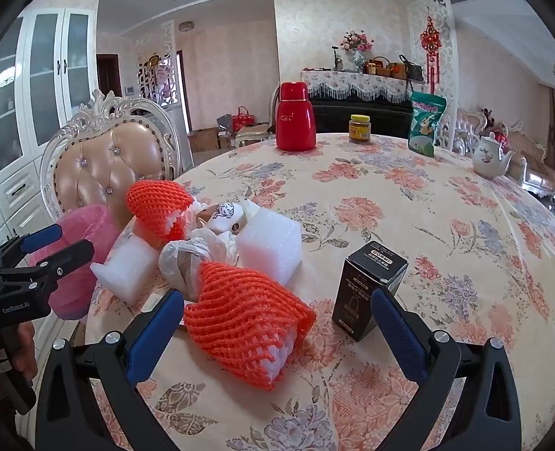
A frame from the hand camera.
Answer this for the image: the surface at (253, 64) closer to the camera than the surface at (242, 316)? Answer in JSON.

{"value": false}

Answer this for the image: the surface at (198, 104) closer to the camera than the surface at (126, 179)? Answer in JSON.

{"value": false}

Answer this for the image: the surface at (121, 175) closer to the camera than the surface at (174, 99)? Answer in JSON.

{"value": true}

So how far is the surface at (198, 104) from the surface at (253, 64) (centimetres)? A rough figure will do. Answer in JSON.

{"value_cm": 128}

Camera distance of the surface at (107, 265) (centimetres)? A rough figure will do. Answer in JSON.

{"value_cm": 21}

